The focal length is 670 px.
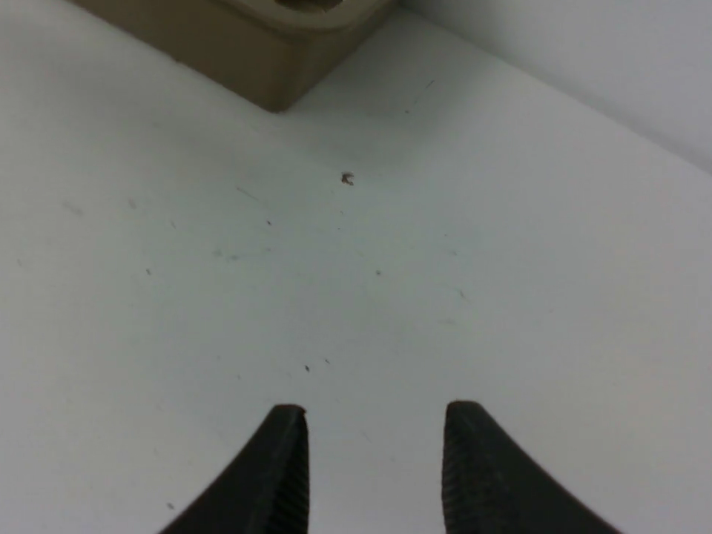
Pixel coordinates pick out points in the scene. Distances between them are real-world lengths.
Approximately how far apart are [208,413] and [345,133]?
0.703 feet

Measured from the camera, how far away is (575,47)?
1.684 ft

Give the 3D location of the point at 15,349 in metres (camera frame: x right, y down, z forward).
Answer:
(-0.149, 0.036, 0.294)

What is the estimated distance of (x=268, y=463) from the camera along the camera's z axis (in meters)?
0.093

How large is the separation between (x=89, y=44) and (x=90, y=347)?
0.729 ft

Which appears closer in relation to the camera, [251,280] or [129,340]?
[129,340]

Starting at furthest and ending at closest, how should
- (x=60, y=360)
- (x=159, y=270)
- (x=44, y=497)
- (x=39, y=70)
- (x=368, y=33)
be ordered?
1. (x=368, y=33)
2. (x=39, y=70)
3. (x=159, y=270)
4. (x=60, y=360)
5. (x=44, y=497)

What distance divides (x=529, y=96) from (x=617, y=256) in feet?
0.505

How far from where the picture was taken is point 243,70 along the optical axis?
40.0cm

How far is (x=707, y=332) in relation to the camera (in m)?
0.416

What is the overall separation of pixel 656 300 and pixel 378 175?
19.0cm

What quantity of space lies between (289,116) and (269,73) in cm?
4.7

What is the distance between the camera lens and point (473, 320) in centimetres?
37.3

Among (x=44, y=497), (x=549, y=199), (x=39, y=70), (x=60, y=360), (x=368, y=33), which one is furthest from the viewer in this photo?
(x=368, y=33)

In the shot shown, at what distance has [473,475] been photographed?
0.303 feet

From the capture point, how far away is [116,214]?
35.3 centimetres

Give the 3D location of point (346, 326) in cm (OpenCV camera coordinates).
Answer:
(-0.5, 3.1, 34.8)

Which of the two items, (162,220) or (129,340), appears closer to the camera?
(129,340)

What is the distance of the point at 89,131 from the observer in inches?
15.11

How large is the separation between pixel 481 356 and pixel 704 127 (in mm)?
285

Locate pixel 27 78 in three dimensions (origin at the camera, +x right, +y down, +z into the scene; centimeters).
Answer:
(-19.2, -11.0, 39.7)

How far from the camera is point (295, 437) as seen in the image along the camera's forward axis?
10.1 cm

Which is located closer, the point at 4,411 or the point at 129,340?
the point at 4,411
